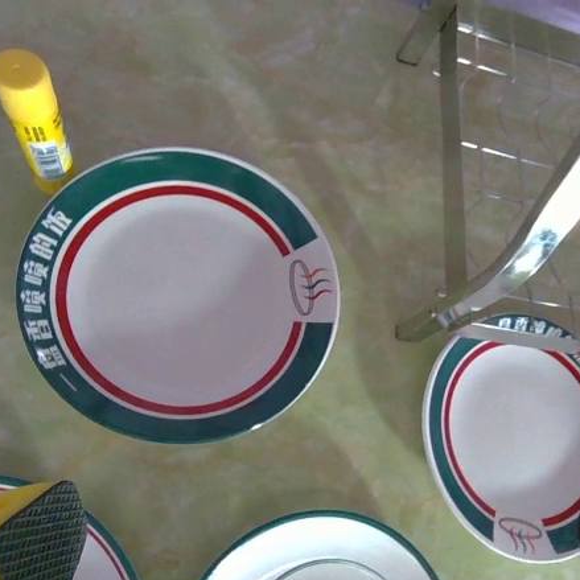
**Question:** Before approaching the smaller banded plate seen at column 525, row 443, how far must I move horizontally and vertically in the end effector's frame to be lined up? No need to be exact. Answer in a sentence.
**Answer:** In the tool frame, pointing the fingers straight at the smaller banded plate seen at column 525, row 443 calls for a shift of 0.15 m right and 0.20 m down.

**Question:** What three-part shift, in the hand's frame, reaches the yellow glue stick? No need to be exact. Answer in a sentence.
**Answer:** The hand-frame displacement from the fingertips to the yellow glue stick is 0.16 m left, 0.04 m up and 0.21 m forward.

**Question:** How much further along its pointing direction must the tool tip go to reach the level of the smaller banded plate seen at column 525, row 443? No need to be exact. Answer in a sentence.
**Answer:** The fingertips would come level with the smaller banded plate after a forward move of 0.23 m.

